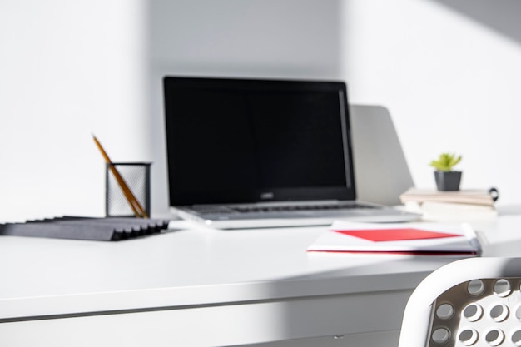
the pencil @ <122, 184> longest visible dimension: 0.18 m
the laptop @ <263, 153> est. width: 0.31 m
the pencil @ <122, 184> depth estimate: 1.81 m
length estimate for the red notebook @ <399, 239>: 0.25 m
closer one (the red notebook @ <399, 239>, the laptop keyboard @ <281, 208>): The red notebook
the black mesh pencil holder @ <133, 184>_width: 0.09 m
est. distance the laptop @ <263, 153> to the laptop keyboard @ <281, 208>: 0.16 m
